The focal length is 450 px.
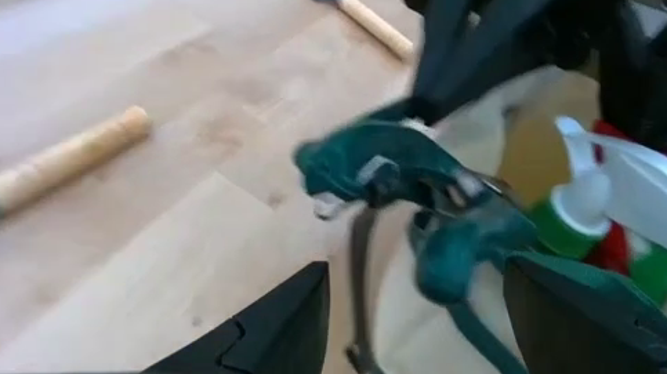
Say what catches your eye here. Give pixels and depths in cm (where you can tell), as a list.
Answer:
- green handle (383, 170)
- green-and-white spray bottle (645, 213): 14.5 cm

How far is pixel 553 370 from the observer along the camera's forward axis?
7.9 centimetres

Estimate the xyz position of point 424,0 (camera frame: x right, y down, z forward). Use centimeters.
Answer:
(3.4, -6.9, 16.4)

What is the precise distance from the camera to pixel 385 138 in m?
0.134

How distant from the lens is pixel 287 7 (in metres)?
0.429

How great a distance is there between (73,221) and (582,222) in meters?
0.246

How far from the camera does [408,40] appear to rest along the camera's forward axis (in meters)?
0.431

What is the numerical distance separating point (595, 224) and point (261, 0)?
0.359 metres

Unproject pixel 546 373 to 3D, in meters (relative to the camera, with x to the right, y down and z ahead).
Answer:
(0.041, 0.036, 0.082)

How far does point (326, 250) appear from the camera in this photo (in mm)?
281

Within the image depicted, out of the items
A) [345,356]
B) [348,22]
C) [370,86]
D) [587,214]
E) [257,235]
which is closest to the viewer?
[587,214]

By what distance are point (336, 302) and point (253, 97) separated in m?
0.169

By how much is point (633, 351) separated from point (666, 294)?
11.1 centimetres

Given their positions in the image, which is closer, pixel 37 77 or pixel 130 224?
pixel 130 224

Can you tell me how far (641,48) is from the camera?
17.9 centimetres

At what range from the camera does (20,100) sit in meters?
0.281

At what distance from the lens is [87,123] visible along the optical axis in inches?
11.24

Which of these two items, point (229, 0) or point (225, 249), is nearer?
point (225, 249)
